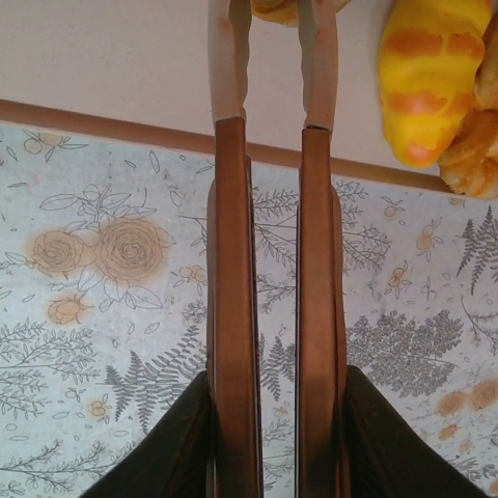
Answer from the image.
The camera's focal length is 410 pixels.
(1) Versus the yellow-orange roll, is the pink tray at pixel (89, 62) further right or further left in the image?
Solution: left
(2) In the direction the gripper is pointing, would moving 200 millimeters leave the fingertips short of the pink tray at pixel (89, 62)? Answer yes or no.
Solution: no
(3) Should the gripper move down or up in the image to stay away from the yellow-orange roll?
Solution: down
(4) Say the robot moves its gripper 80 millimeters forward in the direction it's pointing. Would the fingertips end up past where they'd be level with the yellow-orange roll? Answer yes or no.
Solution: no
